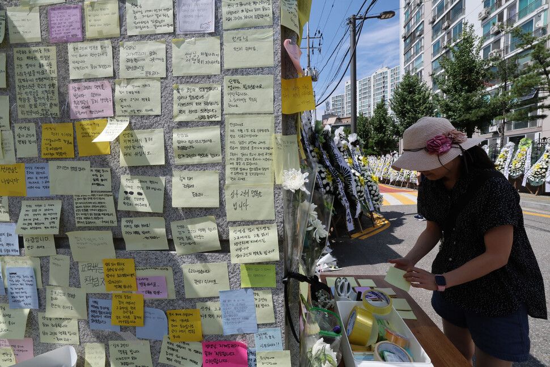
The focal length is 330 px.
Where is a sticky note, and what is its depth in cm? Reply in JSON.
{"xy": [195, 235], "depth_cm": 54.3}
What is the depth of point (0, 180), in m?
0.580
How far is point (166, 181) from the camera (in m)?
0.543
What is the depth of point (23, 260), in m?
0.597
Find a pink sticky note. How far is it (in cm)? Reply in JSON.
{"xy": [91, 100], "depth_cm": 55.1}
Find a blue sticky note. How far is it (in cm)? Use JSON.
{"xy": [238, 311], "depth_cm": 54.9}
